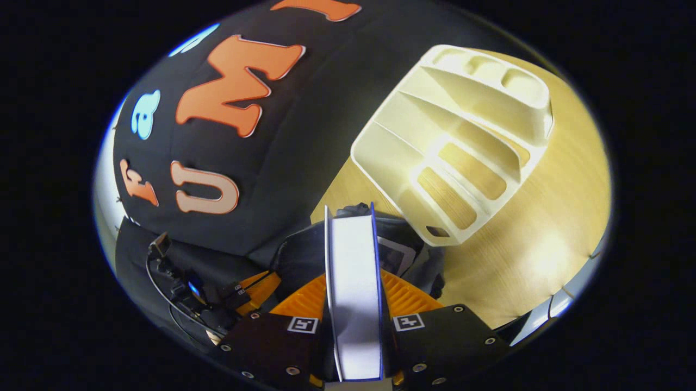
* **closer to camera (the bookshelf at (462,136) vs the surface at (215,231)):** the bookshelf at (462,136)
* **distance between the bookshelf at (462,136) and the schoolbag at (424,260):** 300 millimetres
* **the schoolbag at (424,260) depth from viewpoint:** 256 millimetres
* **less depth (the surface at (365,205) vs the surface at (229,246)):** the surface at (365,205)
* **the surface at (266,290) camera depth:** 213 millimetres
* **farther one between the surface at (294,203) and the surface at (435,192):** the surface at (294,203)
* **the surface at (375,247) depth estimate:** 114 millimetres
